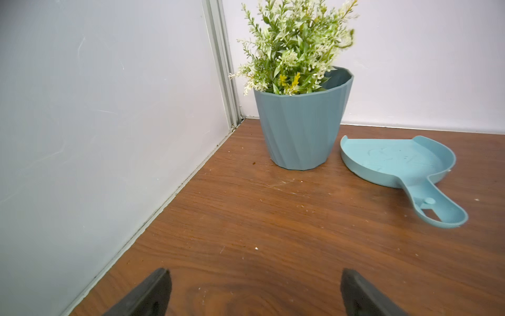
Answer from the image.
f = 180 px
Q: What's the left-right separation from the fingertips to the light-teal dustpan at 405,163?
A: 23.2 cm to the right
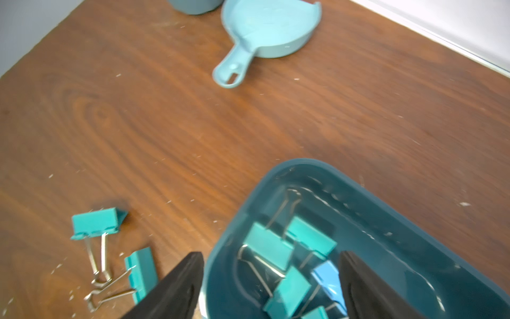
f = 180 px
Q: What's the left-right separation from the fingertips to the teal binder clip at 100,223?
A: 19.6 cm to the left
